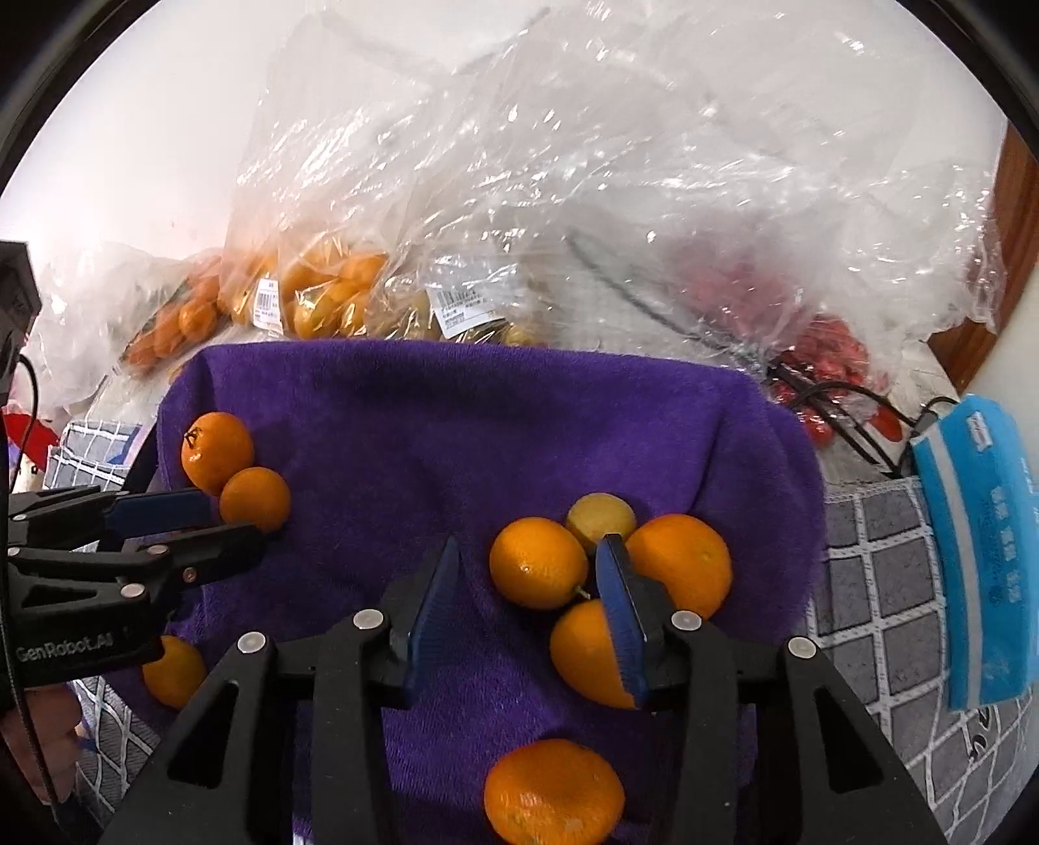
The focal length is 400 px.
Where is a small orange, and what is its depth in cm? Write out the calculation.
Location: (539, 564)
Edge pixels: (497, 537), (576, 590)
Size in pixels = √((576 - 497)² + (590 - 537)²) = 95 px
Physical size ≈ 3.2 cm
Distance from the camera = focal length · physical size / size in pixels = 400 · 3.2 / 95 = 13.5 cm
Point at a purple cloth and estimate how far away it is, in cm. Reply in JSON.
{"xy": [395, 447], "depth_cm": 18.2}
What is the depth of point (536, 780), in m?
0.080
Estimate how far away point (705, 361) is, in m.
0.177
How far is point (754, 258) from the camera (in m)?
0.130
